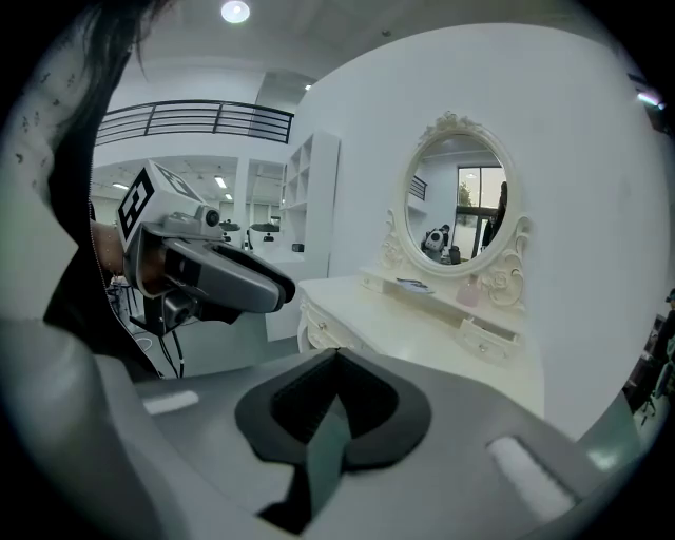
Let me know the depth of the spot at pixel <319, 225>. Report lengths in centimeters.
About 132.9 centimeters

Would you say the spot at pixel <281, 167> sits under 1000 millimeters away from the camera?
No

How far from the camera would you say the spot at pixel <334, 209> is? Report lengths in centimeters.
About 136.4 centimeters

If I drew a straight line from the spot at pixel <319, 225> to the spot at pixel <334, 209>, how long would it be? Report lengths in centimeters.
About 20.8 centimeters

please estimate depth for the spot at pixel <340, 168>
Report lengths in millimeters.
About 1253 millimeters

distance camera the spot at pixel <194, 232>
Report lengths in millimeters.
About 121 millimeters

